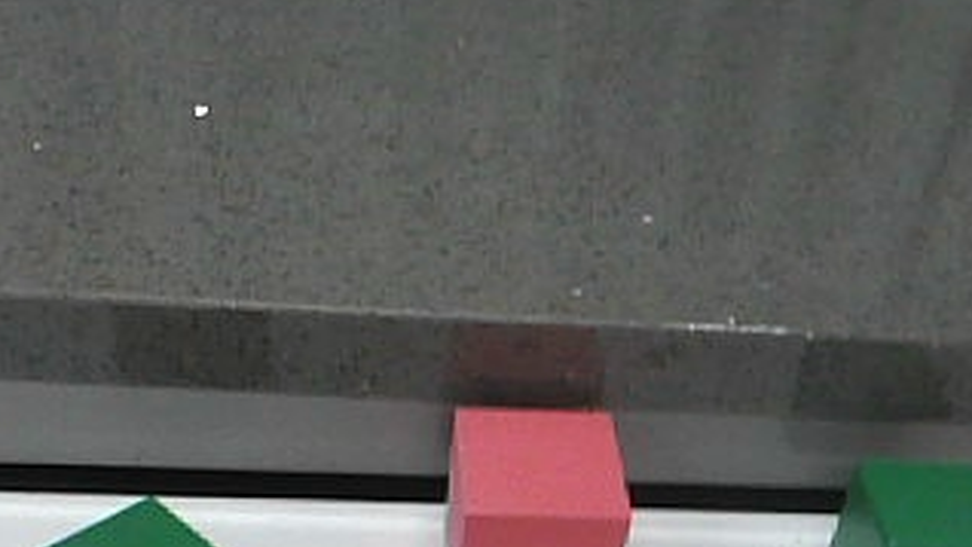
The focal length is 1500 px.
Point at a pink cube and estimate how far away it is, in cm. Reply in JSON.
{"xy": [536, 511], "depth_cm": 51.3}
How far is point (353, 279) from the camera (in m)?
0.556
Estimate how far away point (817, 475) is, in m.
0.602
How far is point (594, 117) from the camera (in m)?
0.674
